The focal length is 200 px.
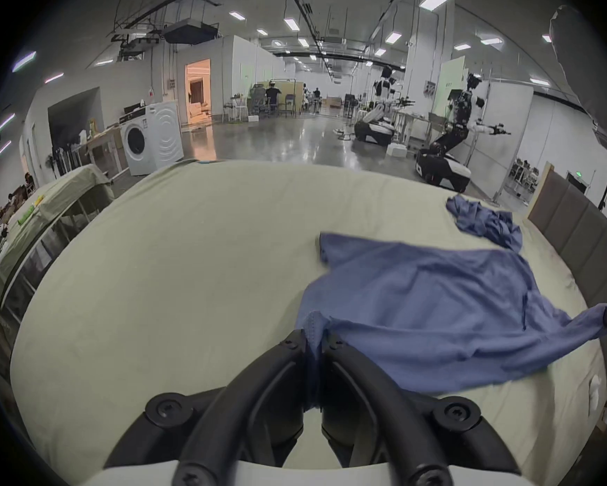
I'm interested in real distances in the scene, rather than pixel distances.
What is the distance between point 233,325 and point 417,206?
0.566m

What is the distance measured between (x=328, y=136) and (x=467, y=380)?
4029 mm

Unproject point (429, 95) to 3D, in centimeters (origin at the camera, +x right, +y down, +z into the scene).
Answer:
(329.3, -401.2, 362.2)

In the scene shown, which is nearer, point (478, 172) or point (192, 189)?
point (192, 189)

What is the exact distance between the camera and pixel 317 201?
49.5 centimetres

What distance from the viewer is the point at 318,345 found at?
3.77 inches

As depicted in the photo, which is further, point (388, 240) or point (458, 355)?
point (388, 240)

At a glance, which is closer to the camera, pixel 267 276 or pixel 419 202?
pixel 267 276

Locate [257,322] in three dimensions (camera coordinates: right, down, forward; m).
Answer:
(-0.062, 0.104, 0.243)

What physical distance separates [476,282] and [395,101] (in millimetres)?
3833

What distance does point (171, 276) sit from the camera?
0.946ft

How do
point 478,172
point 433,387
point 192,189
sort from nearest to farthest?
point 433,387 < point 192,189 < point 478,172

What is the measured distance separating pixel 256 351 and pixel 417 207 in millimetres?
556

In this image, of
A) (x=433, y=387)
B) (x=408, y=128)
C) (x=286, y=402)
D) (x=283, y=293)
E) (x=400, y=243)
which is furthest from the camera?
(x=408, y=128)

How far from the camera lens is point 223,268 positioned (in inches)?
12.27

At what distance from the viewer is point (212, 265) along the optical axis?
315mm

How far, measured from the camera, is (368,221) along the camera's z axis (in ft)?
1.448

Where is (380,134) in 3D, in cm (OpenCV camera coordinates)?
(139.5, -200.4, 311.4)

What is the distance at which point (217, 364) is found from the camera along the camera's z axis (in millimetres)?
195

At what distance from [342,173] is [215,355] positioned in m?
0.652

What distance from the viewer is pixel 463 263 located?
308 millimetres

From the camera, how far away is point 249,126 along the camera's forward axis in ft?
14.355

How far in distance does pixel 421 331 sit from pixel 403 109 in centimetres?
396.9
